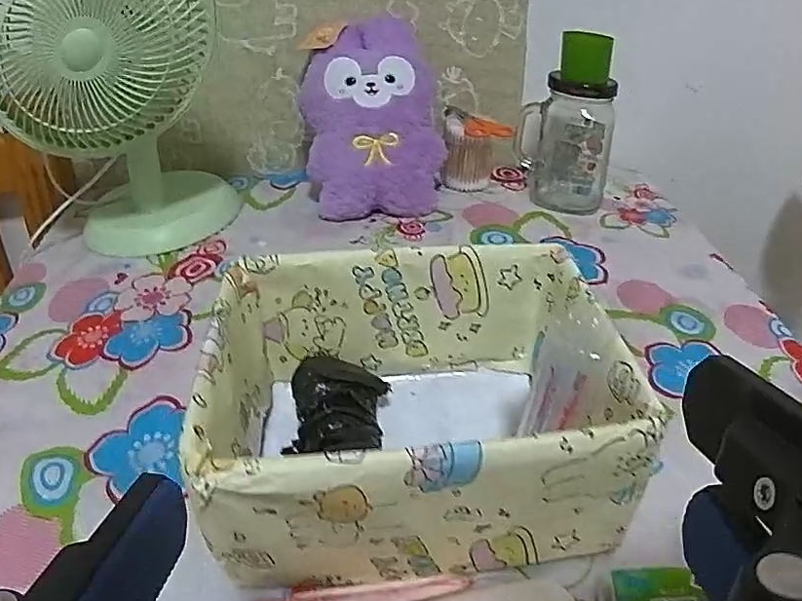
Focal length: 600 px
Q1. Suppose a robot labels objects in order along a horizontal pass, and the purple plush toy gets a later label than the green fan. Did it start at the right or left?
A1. Left

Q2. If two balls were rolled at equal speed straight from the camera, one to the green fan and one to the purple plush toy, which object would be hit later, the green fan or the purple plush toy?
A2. The purple plush toy

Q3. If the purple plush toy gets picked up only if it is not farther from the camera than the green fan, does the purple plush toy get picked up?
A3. No

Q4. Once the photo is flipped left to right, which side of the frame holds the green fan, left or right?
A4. Right

